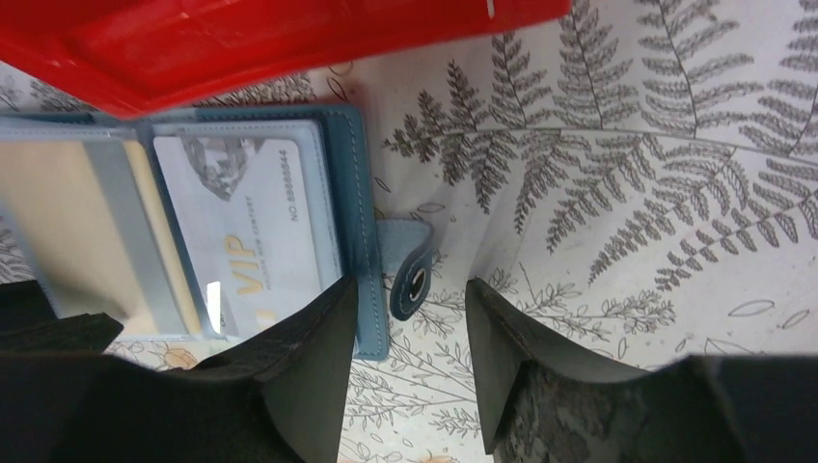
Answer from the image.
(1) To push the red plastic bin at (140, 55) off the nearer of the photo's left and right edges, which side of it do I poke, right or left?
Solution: Right
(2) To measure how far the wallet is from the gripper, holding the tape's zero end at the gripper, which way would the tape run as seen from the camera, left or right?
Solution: Left
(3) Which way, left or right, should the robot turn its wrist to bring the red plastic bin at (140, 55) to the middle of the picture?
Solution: Left
